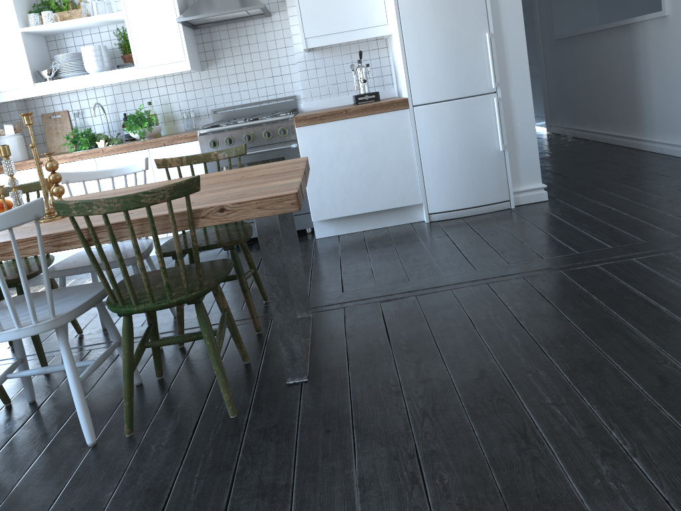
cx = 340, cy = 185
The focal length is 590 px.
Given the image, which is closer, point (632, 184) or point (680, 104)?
point (632, 184)

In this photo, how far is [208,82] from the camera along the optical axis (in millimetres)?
4733

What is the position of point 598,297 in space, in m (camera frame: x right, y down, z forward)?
(1.07, 0.46, 2.42)

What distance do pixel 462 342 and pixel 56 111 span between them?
155 inches

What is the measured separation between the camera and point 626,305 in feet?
7.57

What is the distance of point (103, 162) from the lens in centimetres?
431

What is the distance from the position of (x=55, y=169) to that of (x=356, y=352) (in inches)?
57.0

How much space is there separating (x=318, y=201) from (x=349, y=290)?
45.3 inches

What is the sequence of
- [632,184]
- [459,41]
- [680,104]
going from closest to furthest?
[459,41] → [632,184] → [680,104]

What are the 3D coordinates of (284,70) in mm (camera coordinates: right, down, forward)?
(-454, -932, 4732)

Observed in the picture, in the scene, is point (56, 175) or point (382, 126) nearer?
point (56, 175)

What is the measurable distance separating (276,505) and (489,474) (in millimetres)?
554

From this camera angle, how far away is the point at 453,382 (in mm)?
1963

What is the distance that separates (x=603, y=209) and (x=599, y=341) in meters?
1.83

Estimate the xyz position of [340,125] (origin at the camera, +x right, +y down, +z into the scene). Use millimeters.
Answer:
(-2, -409, 3977)

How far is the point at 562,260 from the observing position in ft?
9.51

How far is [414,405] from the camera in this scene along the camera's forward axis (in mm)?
1856

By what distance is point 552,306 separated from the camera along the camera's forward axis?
2.41 m

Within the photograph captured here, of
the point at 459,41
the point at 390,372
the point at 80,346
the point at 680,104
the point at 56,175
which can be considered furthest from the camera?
the point at 680,104

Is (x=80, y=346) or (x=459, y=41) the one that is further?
(x=459, y=41)

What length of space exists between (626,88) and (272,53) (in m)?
3.35

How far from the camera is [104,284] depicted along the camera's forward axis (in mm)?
1925

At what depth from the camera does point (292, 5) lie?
451cm
